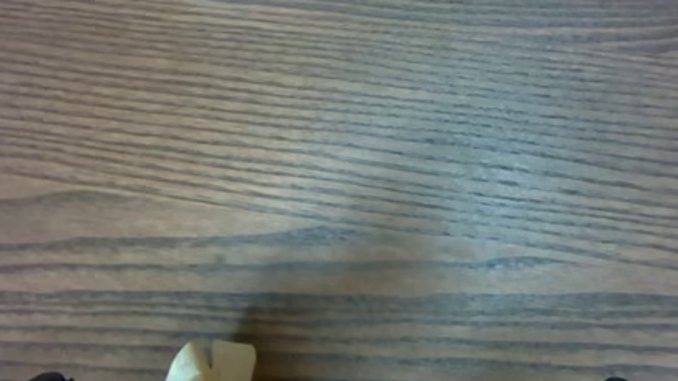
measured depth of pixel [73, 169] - 210 mm
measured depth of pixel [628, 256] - 181 mm
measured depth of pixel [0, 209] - 212 mm
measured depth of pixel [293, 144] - 200 mm
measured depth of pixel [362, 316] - 190 mm
